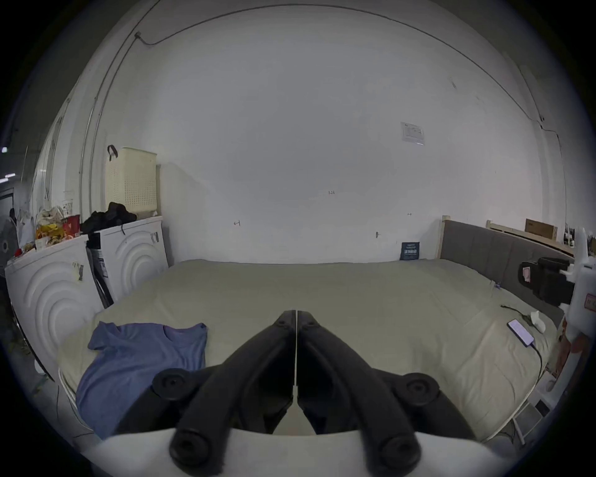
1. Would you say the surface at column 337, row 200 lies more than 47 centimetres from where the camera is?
yes
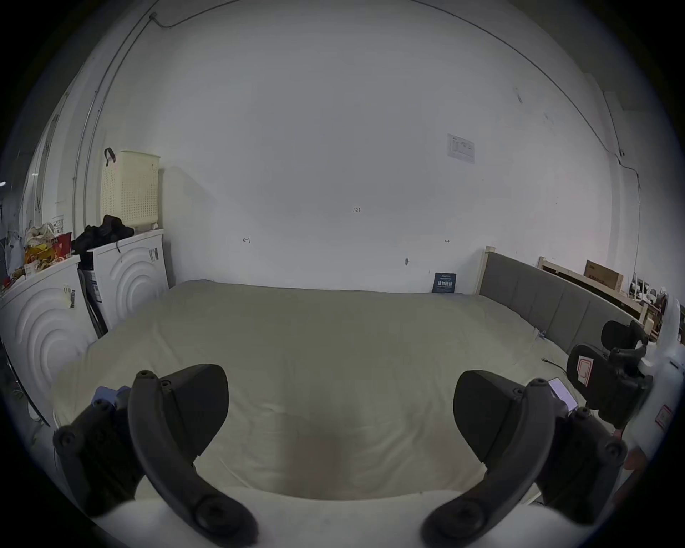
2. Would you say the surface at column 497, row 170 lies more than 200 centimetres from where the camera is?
no
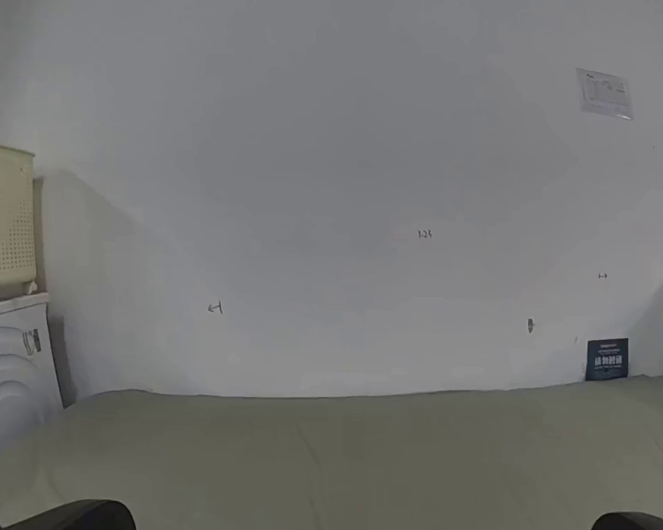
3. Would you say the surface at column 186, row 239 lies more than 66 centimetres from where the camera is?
yes
